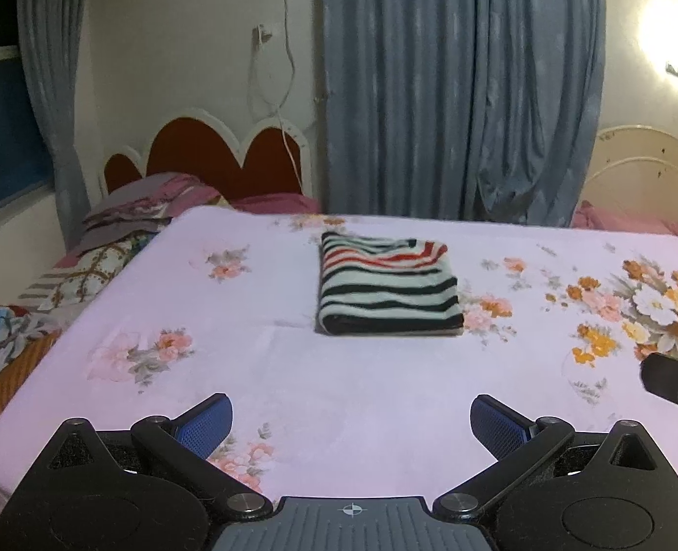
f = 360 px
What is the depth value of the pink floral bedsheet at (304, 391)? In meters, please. about 0.438 m
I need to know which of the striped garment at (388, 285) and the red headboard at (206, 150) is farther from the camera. the red headboard
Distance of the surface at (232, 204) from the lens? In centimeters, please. about 190.2 cm
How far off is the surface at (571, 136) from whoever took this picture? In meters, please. about 1.511 m
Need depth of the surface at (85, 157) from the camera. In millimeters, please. about 1791 mm
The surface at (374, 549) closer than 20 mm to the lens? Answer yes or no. no
